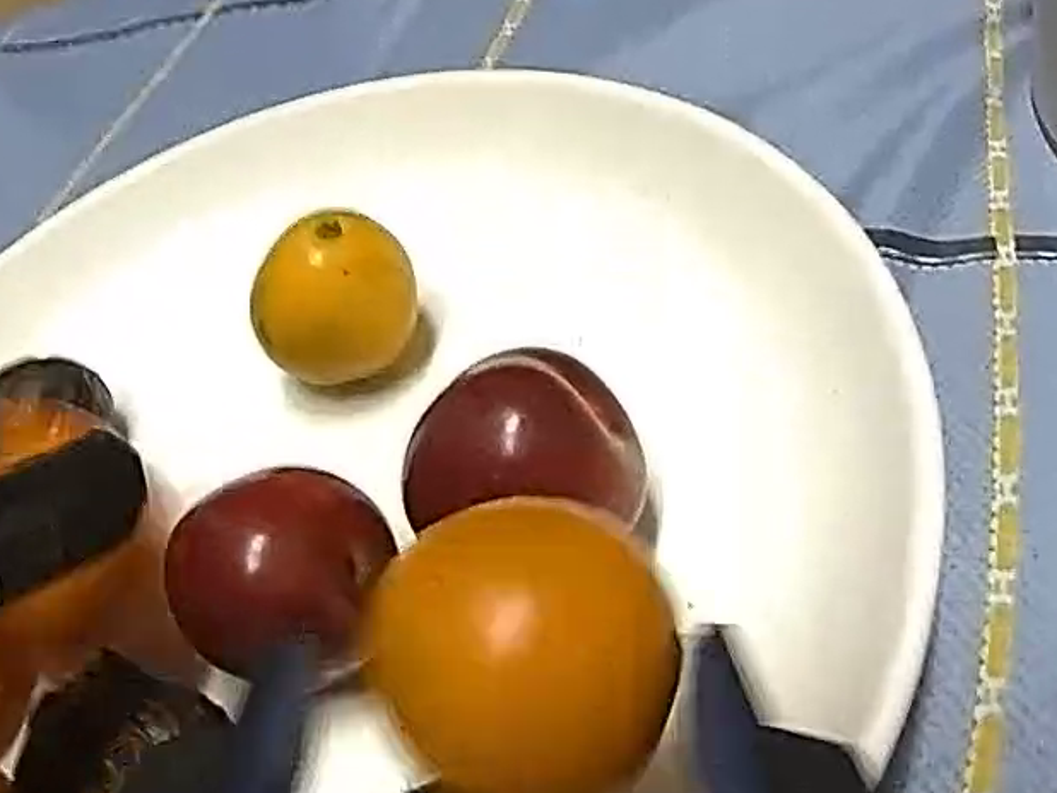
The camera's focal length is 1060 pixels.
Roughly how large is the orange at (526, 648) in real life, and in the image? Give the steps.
Actual size ≈ 3.5 cm
Edge pixels: (441, 519), (618, 788)
Size in the image = sqrt((618 - 441)^2 + (788 - 519)^2) = 322 px
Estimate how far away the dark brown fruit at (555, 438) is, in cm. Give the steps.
Actual size ≈ 3.6 cm
Edge pixels: (408, 441), (636, 437)
Size in the image = sqrt((636 - 408)^2 + (441 - 437)^2) = 228 px
Depth = focal length * actual size / size in the image = 1060 * 3.6 / 228 = 16.7 cm
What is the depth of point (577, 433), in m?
0.159
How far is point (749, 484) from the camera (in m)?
0.179
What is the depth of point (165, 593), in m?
0.187
